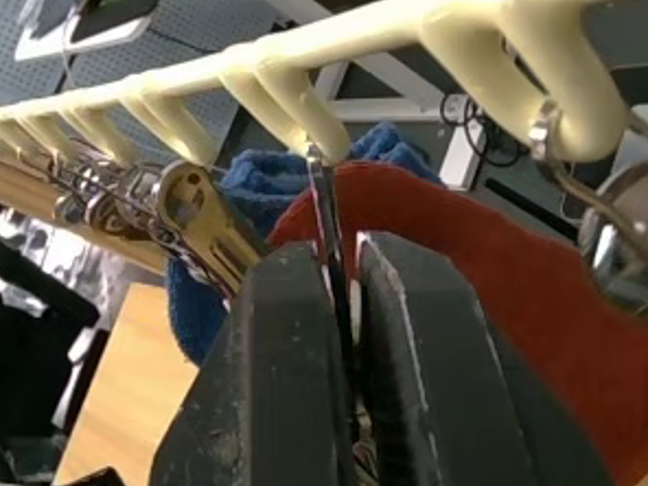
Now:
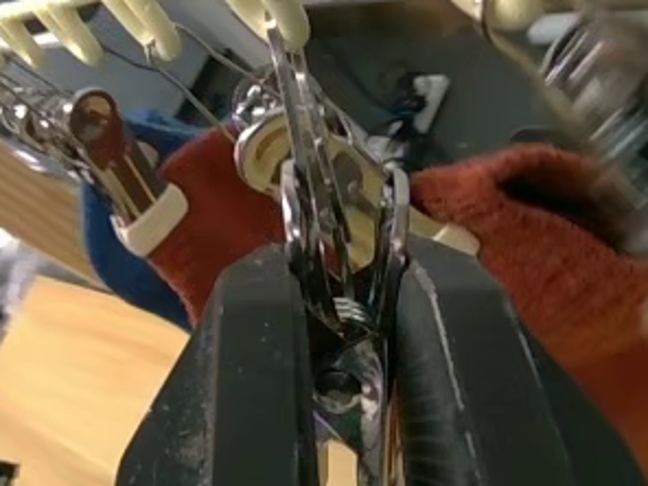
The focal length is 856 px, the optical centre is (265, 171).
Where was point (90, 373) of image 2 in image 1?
hidden
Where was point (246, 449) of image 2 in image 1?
on the gripper
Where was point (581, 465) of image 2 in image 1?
on the gripper
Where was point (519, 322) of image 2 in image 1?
on the gripper
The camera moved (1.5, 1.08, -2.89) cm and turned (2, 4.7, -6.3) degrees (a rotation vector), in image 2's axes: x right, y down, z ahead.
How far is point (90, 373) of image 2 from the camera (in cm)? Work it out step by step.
Same point in image 1: hidden, so can't triangulate
Depth by eye ≈ 57.1 cm
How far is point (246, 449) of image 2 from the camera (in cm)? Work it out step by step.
Same point in image 1: it moves with the camera, so can't triangulate
Depth by eye ≈ 6.4 cm
